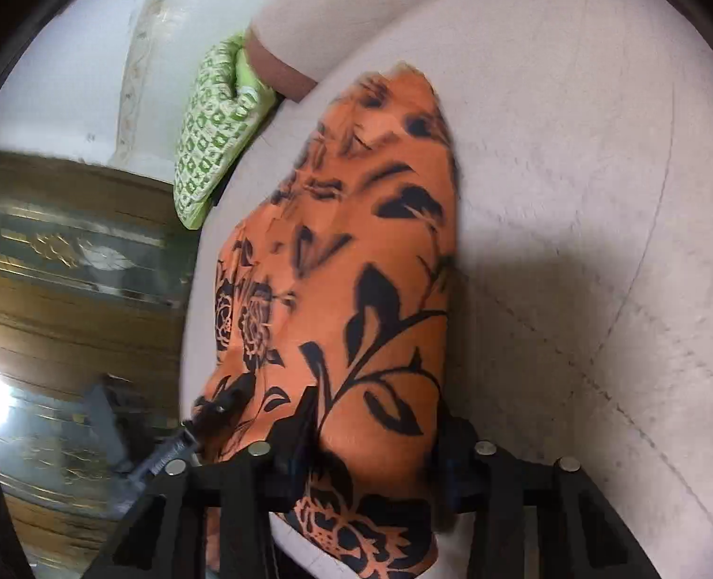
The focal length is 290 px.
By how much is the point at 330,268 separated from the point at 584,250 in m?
0.109

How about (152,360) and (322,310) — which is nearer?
(322,310)

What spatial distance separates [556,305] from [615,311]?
27mm

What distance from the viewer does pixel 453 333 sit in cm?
13.5

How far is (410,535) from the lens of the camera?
0.240ft

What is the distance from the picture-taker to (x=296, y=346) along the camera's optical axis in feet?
0.390

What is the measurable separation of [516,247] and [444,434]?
0.092 metres

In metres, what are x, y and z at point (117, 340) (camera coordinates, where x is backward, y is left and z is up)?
(-0.883, 0.982, -0.180)

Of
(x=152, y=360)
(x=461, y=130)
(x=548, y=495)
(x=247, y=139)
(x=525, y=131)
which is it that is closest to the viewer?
(x=548, y=495)

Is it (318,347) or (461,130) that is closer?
(318,347)

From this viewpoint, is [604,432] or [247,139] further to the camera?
[247,139]

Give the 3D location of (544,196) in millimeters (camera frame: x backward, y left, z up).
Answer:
(-116, -90, 48)

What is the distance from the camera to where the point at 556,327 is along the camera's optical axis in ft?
0.322

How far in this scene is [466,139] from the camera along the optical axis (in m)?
0.163

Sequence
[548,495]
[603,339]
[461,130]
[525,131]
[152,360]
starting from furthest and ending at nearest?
[152,360], [461,130], [525,131], [603,339], [548,495]

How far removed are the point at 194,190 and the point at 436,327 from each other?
798 millimetres

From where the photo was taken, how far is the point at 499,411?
10.5 centimetres

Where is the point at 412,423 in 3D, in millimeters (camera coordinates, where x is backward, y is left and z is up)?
(-85, -18, -43)

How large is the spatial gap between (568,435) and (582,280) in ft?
0.204

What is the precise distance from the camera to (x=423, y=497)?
3.13 inches

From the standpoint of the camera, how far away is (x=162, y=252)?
3.510 ft

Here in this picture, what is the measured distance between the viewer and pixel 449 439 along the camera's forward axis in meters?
0.079

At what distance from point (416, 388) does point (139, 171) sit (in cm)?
146.3
